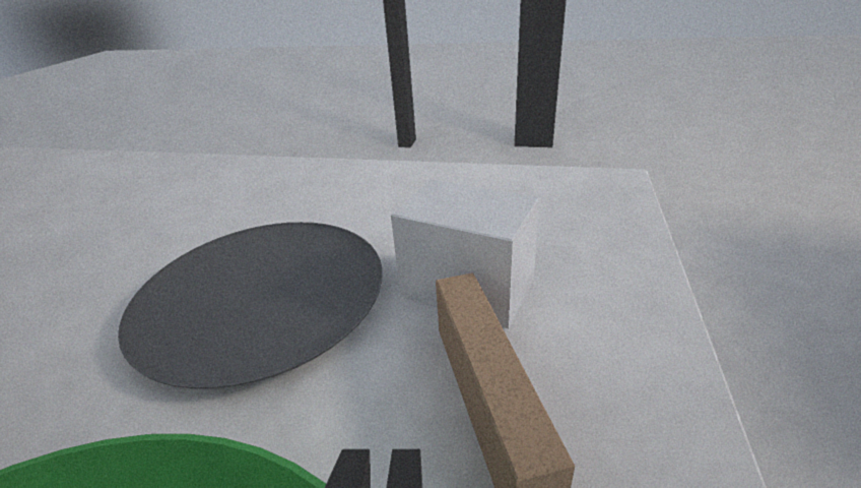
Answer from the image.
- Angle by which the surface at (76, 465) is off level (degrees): 70
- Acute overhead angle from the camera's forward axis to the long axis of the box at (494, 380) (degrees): 11
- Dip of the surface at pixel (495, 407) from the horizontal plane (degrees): 1
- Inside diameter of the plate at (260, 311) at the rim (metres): 0.148
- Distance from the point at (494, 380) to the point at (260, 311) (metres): 0.158
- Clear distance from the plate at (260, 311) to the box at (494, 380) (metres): 0.038
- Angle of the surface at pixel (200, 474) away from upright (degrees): 22
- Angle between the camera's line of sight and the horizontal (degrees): 33
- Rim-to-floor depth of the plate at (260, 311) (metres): 0.009
